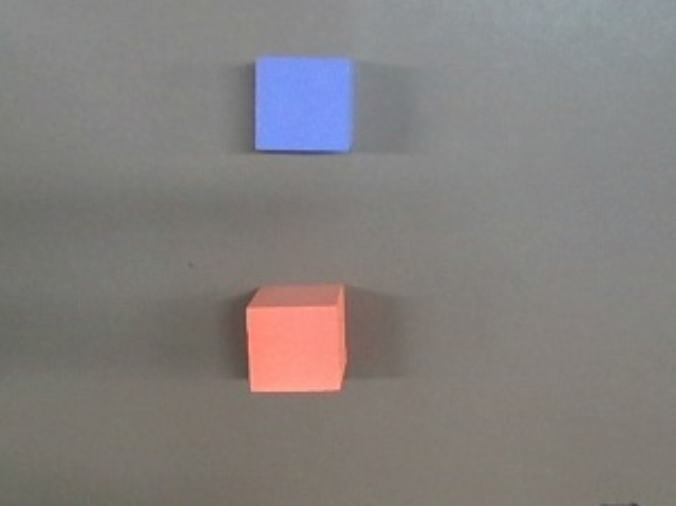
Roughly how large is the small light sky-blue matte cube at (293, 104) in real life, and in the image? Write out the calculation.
Actual size: about 6.2 cm
Endpoints: (256, 104), (352, 104)
Size in pixels = 352 - 256 = 96 px
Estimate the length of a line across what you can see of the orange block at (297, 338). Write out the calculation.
Actual size: about 6.4 cm
Endpoints: (249, 338), (343, 338)
Size in pixels = 343 - 249 = 94 px
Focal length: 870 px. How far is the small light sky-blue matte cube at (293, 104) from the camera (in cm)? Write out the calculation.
Depth = focal length * actual size / size in pixels = 870 * 6.2 / 96 = 56.2 cm
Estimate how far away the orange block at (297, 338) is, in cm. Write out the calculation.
Depth = focal length * actual size / size in pixels = 870 * 6.4 / 94 = 59.2 cm
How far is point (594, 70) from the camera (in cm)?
61.2
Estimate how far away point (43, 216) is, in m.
0.634
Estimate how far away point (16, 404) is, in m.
0.660
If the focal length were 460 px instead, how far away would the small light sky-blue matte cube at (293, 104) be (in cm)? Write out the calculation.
Depth = focal length * actual size / size in pixels = 460 * 6.2 / 96 = 29.7 cm
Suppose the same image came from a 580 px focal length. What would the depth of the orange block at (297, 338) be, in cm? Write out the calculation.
Depth = focal length * actual size / size in pixels = 580 * 6.4 / 94 = 39.5 cm
